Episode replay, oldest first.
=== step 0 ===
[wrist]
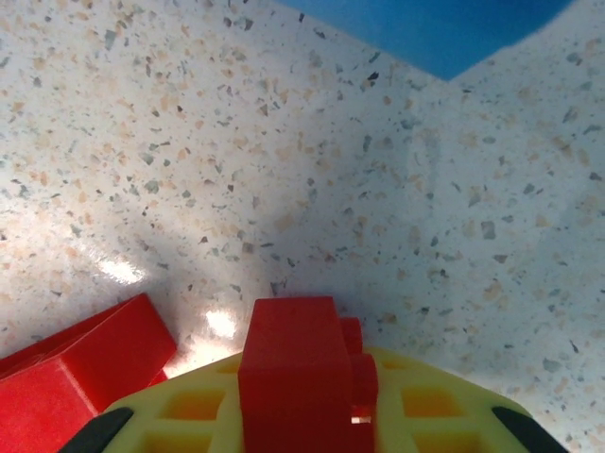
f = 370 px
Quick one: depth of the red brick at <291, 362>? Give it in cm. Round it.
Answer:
7cm
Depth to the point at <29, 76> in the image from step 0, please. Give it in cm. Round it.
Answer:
9cm
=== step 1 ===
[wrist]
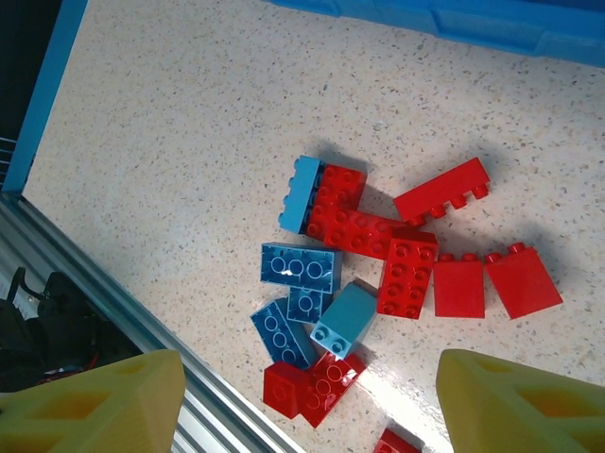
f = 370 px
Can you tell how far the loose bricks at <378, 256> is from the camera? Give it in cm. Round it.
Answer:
28cm
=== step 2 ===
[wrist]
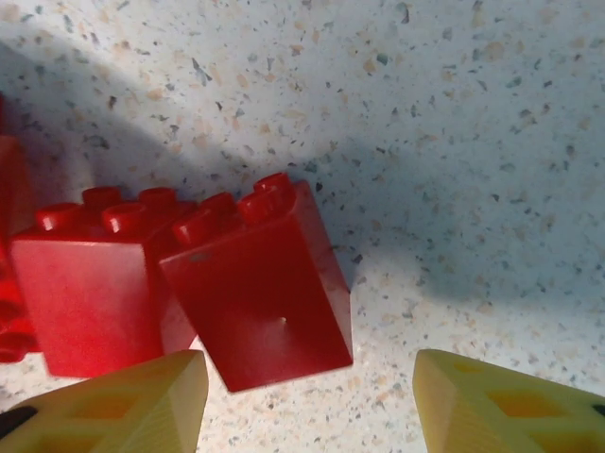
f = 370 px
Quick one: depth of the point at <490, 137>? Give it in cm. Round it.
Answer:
9cm
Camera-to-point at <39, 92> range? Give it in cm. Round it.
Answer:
10cm
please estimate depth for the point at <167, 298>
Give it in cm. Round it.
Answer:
9cm
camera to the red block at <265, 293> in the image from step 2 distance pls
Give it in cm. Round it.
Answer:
8cm
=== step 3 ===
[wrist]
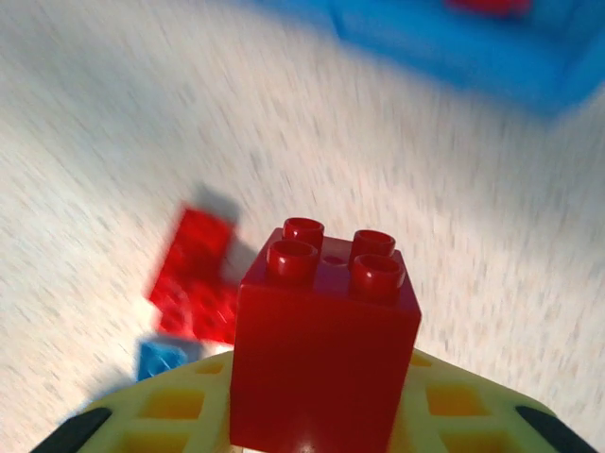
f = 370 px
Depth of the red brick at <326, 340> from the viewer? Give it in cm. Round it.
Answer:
7cm
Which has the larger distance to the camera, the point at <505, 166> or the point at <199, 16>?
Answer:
the point at <199, 16>
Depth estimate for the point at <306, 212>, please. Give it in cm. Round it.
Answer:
22cm
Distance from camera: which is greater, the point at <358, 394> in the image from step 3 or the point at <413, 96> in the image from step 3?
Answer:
the point at <413, 96> in the image from step 3
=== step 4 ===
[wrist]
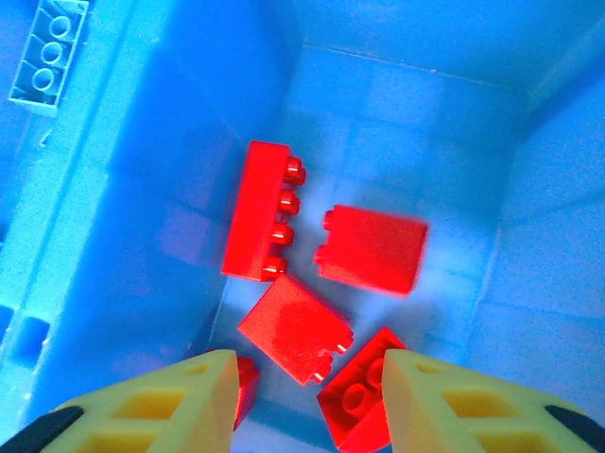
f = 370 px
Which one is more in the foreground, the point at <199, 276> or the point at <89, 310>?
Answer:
the point at <89, 310>
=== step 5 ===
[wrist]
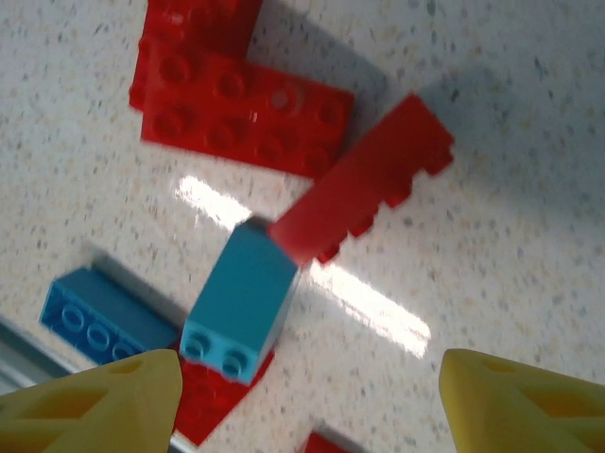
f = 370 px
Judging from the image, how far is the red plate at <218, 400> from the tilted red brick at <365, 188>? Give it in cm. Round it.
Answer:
13cm
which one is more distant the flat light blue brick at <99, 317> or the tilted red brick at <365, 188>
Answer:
the flat light blue brick
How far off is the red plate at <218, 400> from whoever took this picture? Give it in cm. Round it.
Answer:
17cm
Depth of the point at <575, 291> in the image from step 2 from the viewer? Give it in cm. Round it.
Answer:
11cm
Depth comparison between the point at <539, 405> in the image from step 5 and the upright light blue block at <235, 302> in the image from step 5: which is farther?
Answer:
the upright light blue block at <235, 302> in the image from step 5
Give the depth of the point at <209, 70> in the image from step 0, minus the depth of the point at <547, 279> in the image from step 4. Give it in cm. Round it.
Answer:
-4cm
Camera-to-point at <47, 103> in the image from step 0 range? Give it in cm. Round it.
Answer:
9cm
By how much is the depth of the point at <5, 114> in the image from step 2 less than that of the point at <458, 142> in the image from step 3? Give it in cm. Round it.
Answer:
10cm
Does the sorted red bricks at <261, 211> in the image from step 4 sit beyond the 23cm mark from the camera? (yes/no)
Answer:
no
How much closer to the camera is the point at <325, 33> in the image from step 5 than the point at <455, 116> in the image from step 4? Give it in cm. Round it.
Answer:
6cm
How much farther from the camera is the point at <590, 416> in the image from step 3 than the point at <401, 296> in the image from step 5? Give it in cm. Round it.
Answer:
3cm
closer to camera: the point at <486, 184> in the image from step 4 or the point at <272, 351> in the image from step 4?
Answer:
the point at <272, 351> in the image from step 4
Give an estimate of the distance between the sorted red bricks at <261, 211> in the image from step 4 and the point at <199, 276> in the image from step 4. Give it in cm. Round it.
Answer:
4cm
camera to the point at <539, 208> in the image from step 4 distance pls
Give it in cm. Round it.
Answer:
15cm
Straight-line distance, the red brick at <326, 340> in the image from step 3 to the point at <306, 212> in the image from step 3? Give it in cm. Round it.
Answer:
16cm
